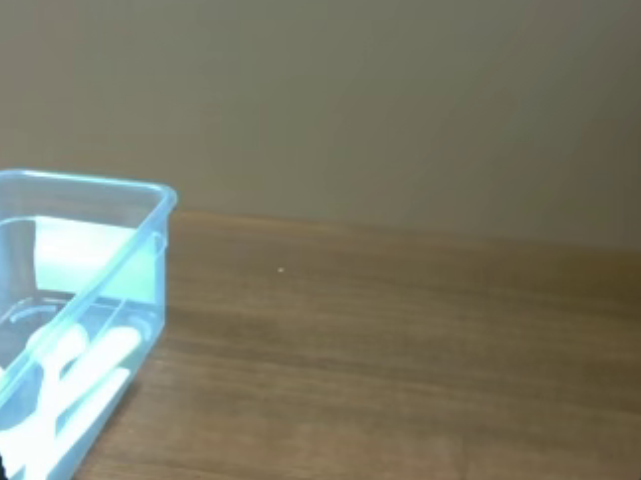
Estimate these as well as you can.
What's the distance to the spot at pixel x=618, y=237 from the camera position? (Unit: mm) 620
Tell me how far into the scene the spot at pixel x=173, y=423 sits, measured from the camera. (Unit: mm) 367
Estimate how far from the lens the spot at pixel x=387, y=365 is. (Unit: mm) 430
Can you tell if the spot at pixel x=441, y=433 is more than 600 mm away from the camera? No.
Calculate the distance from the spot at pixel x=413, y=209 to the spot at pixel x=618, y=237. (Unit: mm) 199
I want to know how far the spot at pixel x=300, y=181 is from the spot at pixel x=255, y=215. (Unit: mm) 57
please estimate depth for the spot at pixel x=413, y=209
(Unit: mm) 626
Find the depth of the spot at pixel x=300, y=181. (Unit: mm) 623
